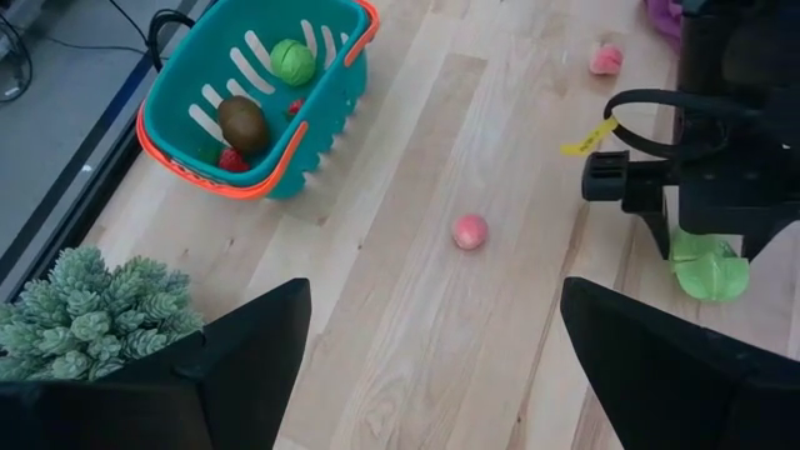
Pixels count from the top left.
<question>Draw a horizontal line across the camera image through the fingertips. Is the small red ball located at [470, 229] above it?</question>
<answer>yes</answer>
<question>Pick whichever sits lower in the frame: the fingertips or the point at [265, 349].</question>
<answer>the point at [265, 349]</answer>
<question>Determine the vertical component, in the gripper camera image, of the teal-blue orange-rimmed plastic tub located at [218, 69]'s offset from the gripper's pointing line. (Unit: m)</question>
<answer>up by 0.069 m</answer>
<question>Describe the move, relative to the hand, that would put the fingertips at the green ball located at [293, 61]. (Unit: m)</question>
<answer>left by 0.133 m / up by 0.077 m / forward by 0.385 m</answer>
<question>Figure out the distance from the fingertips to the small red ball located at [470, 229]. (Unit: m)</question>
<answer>0.271 m</answer>
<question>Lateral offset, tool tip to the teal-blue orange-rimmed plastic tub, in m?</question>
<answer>left by 0.207 m</answer>
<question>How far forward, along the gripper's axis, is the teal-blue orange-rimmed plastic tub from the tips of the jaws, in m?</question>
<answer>0.361 m</answer>
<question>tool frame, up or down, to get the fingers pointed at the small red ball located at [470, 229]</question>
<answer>down</answer>
